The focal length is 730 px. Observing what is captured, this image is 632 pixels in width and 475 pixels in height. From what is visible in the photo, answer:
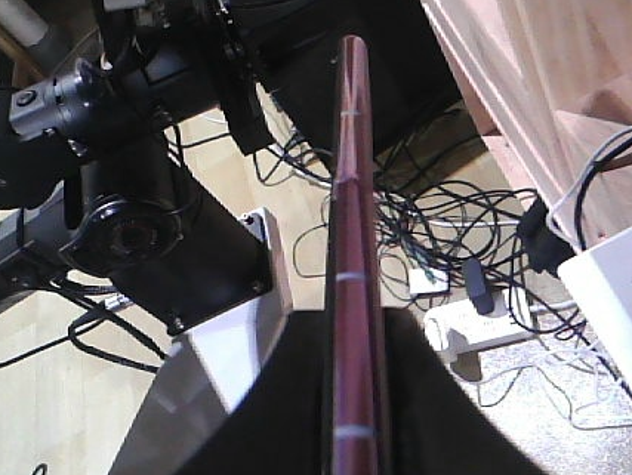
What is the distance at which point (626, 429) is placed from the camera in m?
1.132

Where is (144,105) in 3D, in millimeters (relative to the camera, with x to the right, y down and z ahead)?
(-97, -75, 418)

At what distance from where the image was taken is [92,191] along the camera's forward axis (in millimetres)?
428

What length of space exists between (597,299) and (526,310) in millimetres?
886

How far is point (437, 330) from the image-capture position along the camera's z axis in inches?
52.52

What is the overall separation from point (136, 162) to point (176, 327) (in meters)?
0.186

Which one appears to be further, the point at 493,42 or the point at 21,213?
the point at 493,42

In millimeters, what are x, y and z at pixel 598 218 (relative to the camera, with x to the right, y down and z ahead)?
(195, -13, 501)

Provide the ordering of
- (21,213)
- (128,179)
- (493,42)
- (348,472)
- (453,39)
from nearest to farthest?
(348,472) < (128,179) < (21,213) < (493,42) < (453,39)

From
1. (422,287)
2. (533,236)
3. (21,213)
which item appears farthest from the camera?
(422,287)

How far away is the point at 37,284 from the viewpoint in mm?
514

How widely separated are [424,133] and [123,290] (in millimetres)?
1211

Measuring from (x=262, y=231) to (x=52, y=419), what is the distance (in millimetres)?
1219

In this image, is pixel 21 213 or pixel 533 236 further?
pixel 533 236

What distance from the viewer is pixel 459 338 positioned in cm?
130.2

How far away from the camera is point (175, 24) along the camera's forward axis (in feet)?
1.338

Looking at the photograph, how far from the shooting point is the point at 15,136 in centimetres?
41.5

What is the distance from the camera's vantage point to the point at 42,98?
42.0cm

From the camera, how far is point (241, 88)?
417 millimetres

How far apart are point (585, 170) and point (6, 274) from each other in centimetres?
39.2

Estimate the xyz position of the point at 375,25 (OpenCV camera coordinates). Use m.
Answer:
(0.115, -0.410, 1.396)

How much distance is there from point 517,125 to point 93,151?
46.1 cm

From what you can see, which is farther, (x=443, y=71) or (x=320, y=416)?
(x=443, y=71)
